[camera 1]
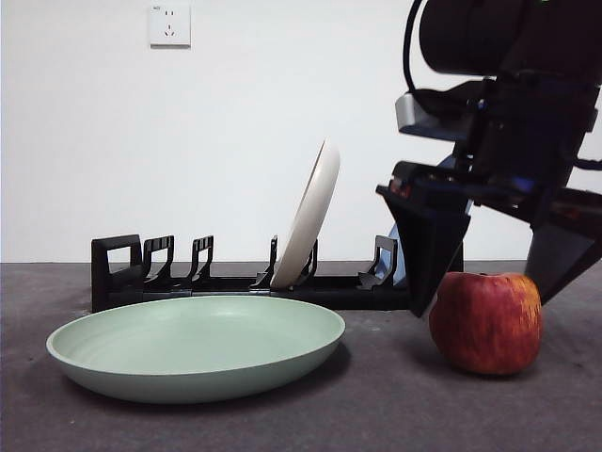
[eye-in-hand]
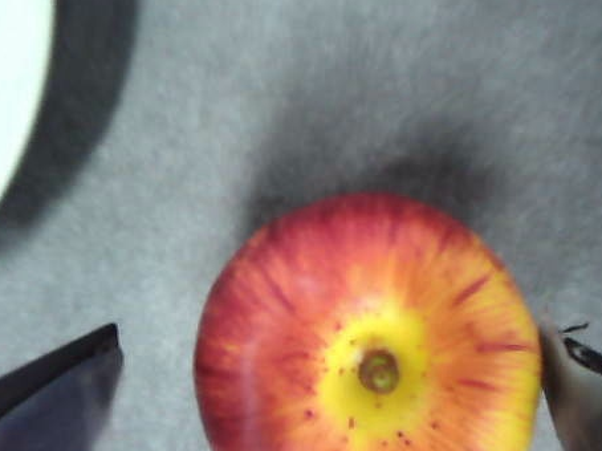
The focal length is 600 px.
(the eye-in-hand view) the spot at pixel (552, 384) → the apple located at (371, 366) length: 0.044 metres
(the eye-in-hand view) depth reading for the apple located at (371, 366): 0.107 metres
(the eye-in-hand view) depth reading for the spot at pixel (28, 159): 0.179 metres
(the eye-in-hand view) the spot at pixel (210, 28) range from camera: 0.171 metres
